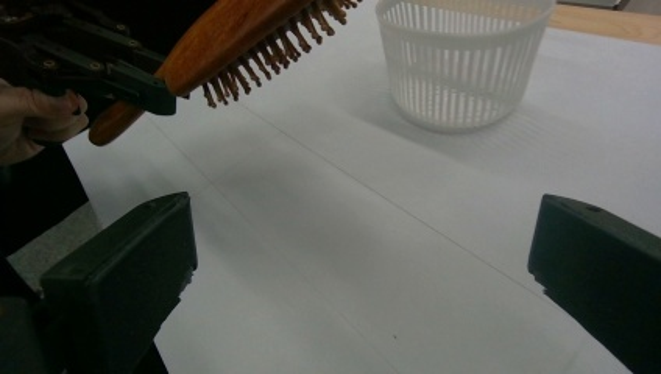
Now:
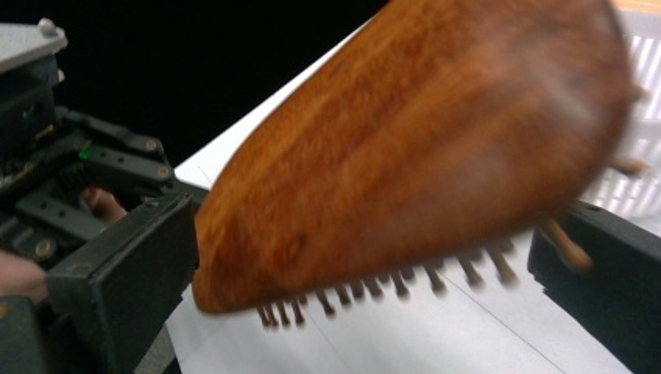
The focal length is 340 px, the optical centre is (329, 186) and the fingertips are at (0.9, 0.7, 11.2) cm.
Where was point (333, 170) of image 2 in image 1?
out of view
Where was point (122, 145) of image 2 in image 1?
[97, 22]
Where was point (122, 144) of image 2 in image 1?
[97, 21]
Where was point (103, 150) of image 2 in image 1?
[83, 22]
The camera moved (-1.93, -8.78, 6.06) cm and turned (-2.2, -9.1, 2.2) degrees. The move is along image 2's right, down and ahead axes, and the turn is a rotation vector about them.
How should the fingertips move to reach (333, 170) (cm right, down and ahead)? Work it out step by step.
Match in image 1: out of view, so can't triangulate
Depth ≈ 6.9 cm
Right of the camera = (x - centre x) · depth / focal length = (333 - 329) · 6.9 / 340 = 0.1 cm
Down from the camera = (y - centre y) · depth / focal length = (170 - 186) · 6.9 / 340 = -0.3 cm
Offset = (right, down, depth) - fingertips = (0.1, -0.3, 6.9) - (0.9, 0.7, 11.2) = (-0.8, -1.0, -4.3) cm
Between the fingers? no
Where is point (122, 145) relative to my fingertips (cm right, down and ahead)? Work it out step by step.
Match in image 1: (97, 22)
Lens distortion: small
With the camera's turn undone = (97, 22) rotated by (2.2, 9.1, -2.2) degrees = (160, 29)
Shift in y = 29 - 145 = -116 px
Pixels from centre = 29 - 186 = -157 px
Depth = (focal length · move down - pixels from centre · move ahead) / shift = (340 · (-8.78) - (-157) · 6.06) / (-116) = (-2985.2 - (-951.42)) / (-116) = -2033.78 / (-116) = 17.5 cm
Right of the camera = (x - centre x) · depth / focal length = (122 - 329) · 17.5 / 340 = -10.7 cm
Down from the camera = (y - centre y) · depth / focal length = (145 - 186) · 17.5 / 340 = -2.1 cm
Offset = (right, down, depth) - fingertips = (-10.7, -2.1, 17.5) - (0.9, 0.7, 11.2) = (-11.6, -2.8, 6.3) cm
Between the fingers? no
